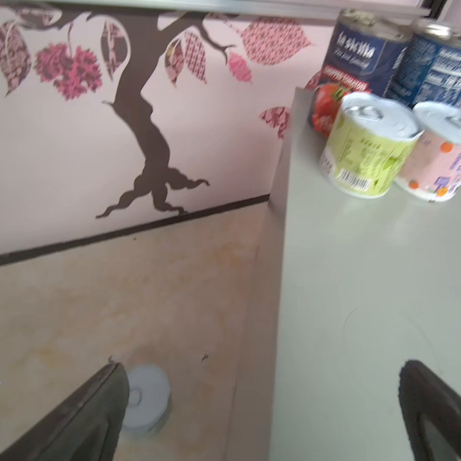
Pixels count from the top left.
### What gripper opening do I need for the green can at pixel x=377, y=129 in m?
0.07

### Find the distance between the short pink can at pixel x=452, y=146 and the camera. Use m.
0.25

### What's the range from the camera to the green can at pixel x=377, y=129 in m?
0.24

